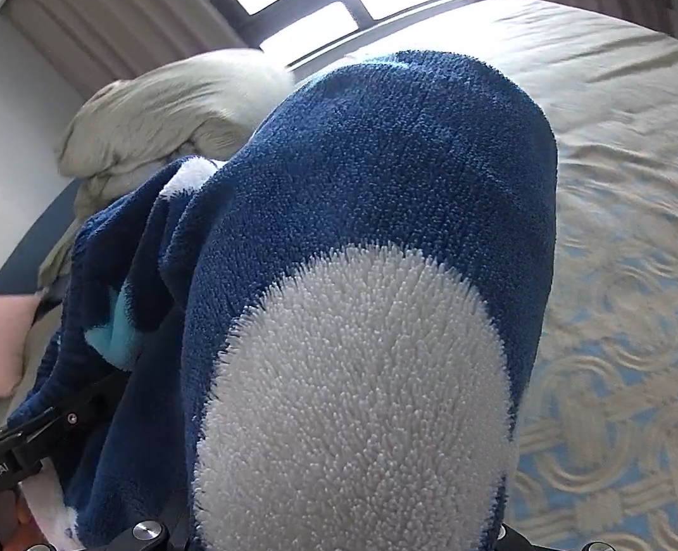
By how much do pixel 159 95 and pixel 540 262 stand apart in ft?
3.082

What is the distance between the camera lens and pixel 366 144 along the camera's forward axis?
0.258ft

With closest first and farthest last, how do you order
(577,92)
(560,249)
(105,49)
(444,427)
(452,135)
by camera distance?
(444,427), (452,135), (560,249), (577,92), (105,49)

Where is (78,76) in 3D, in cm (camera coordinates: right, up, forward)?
(-157.6, 136.9, 184.4)

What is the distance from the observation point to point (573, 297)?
0.832 ft

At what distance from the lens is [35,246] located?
115.2 cm

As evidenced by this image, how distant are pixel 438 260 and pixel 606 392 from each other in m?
0.205

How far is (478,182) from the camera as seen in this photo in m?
0.076

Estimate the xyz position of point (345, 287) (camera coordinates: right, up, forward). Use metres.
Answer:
(0.001, -0.002, 0.066)

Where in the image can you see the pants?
[368,303]

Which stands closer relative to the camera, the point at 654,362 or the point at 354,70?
the point at 354,70

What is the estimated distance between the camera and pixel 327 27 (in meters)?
2.022

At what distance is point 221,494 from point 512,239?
7.3 cm

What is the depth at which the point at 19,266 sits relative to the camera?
1.059 metres

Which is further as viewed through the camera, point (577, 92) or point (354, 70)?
point (577, 92)

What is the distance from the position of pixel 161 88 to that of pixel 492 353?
0.968 meters

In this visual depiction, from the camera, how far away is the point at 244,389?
0.064 meters

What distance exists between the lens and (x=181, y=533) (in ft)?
0.220
